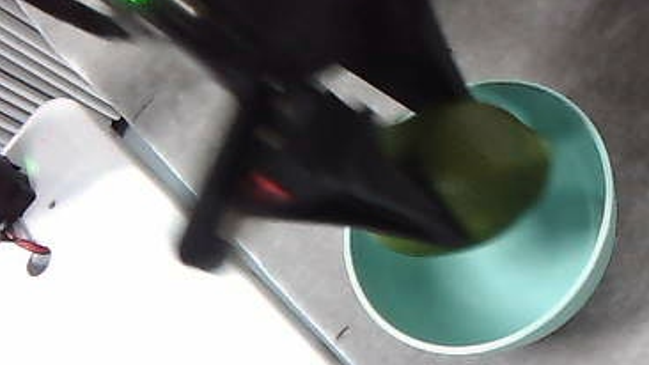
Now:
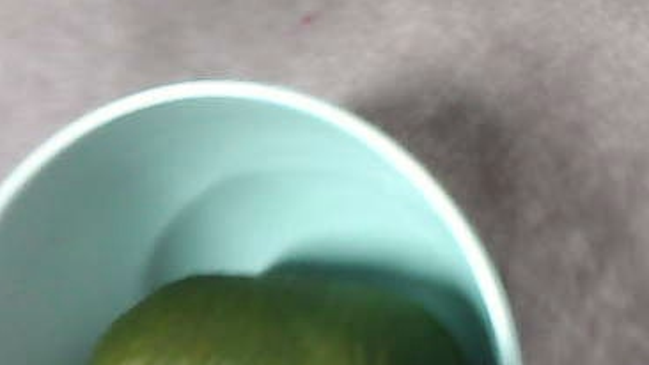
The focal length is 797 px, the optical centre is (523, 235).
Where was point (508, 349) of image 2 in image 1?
[602, 157]
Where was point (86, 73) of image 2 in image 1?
hidden
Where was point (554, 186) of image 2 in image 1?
[624, 143]
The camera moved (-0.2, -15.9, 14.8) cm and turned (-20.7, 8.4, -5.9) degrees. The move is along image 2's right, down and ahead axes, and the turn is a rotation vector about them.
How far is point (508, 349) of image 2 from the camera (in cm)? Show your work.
Same point in image 1: (602, 157)
Lens distortion: small
Without the rotation = (602, 157) rotated by (20.7, -8.4, 5.9) degrees = (510, -154)
Parallax in y = -154 − 349 = -503 px
Pixels from centre = -154 − 235 = -389 px
Depth = (focal length × move down − pixels from centre × move ahead) / parallax = (797 × (-15.9) − (-389) × 14.8) / (-503) = (-12672.3 − (-5757.2)) / (-503) = -6915.1 / (-503) = 13.7 cm
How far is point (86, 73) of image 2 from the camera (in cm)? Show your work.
Same point in image 1: hidden, so can't triangulate
Depth by eye ≈ 21.7 cm
